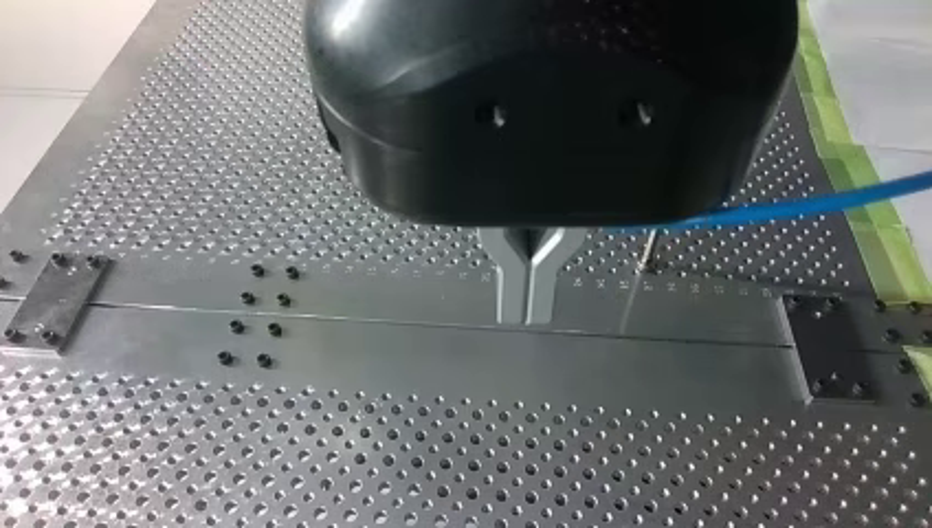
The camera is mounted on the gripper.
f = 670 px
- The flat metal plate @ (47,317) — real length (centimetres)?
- My estimate is 9.5 cm.
